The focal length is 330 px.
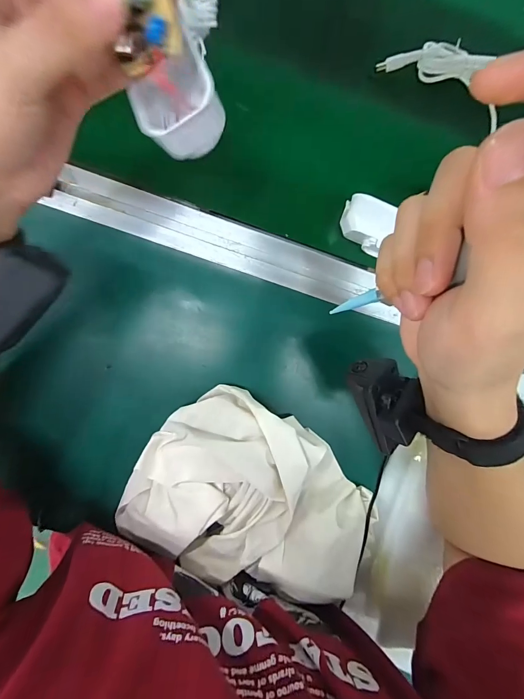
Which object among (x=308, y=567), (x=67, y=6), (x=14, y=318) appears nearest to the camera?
(x=67, y=6)

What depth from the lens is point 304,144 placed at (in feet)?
1.034

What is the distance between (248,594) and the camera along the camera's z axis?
0.286 meters

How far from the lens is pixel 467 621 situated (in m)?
0.226

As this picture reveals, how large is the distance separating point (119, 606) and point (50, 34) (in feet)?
1.027

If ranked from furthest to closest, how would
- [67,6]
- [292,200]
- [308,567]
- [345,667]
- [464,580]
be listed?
1. [292,200]
2. [308,567]
3. [464,580]
4. [345,667]
5. [67,6]

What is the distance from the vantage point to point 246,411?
284mm

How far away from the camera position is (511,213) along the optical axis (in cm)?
9.6

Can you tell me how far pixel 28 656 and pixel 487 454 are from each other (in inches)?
10.57

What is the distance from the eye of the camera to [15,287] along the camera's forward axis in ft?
0.574

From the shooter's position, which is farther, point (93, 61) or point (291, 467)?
point (291, 467)

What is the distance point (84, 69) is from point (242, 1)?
0.218 meters

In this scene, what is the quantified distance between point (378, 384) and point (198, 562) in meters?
0.244

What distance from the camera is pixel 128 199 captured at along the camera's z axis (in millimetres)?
299

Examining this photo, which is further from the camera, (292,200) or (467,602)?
(292,200)

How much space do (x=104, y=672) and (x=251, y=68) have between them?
0.443 meters

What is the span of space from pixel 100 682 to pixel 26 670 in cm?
3.8

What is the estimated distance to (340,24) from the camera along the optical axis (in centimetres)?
28.4

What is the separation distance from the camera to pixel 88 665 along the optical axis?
0.181 meters

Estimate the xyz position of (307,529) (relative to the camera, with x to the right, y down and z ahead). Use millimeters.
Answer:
(42, 164, 299)

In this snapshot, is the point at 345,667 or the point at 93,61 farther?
the point at 345,667

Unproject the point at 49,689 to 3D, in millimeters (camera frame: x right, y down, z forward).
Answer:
(-107, 171, 165)

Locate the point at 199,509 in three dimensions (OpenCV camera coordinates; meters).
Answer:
(-0.054, 0.139, 0.286)
